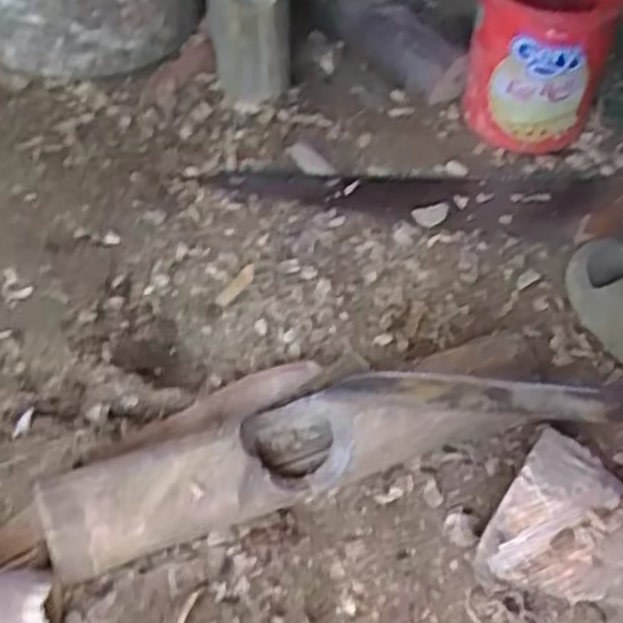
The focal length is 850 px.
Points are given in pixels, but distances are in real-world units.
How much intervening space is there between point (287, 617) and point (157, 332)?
27.1 centimetres

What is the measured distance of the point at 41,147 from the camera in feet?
2.813

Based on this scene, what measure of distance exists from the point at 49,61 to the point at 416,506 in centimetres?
61.9

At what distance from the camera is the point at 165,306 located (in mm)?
735

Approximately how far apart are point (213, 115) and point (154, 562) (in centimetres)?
51.2

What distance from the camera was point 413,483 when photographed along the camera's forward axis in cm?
62.1

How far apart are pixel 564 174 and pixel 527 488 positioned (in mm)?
417

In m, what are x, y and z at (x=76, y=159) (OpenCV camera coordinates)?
(-0.231, -0.149, 0.846)

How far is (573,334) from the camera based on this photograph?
718 millimetres

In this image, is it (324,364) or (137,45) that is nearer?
(324,364)

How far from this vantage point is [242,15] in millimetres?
891

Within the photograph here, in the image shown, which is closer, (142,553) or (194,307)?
(142,553)

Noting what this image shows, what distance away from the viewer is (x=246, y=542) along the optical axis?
58.3 cm

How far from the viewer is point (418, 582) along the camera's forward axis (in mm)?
571

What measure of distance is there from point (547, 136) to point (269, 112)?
289mm

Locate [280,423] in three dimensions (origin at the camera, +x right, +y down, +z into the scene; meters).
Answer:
(-0.023, 0.083, 0.625)

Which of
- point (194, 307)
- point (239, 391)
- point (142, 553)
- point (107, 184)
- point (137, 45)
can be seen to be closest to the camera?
point (142, 553)

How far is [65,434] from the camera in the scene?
631 mm

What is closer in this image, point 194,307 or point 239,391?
point 239,391

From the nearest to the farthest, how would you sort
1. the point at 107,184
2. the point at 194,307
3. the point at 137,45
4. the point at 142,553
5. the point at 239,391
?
the point at 142,553 → the point at 239,391 → the point at 194,307 → the point at 107,184 → the point at 137,45

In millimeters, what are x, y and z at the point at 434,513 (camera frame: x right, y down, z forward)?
(89, 146, 607)

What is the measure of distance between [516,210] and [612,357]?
7.14 inches

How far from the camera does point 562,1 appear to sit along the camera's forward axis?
83.3 centimetres
